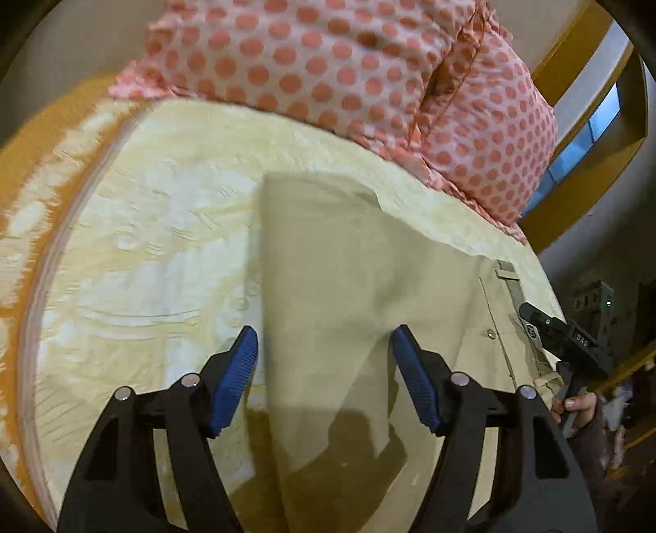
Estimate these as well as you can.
Would you say the point at (x=125, y=320) sits under 6 cm away from the camera? Reply YES or NO. -> NO
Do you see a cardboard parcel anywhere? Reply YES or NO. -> NO
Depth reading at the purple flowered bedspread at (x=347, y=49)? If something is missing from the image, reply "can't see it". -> can't see it
